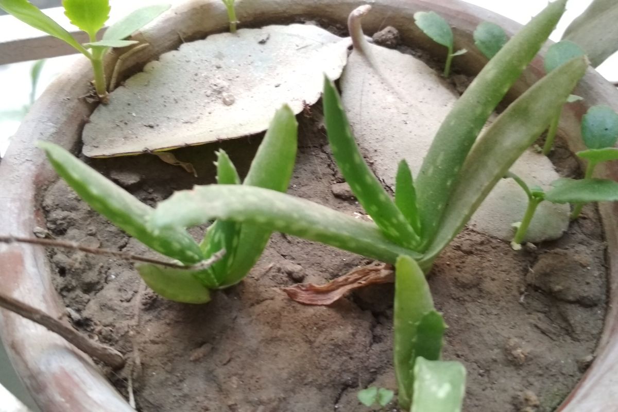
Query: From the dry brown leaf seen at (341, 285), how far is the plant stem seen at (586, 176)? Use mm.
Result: 103 mm
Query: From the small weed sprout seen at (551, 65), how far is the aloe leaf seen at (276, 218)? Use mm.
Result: 141 mm
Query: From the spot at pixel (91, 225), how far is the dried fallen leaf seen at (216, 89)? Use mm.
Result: 85 mm
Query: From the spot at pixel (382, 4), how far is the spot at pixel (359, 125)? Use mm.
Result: 69 mm
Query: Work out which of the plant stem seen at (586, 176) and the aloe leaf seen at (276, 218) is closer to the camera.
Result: The aloe leaf
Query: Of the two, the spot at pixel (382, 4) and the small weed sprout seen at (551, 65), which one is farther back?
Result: The spot at pixel (382, 4)
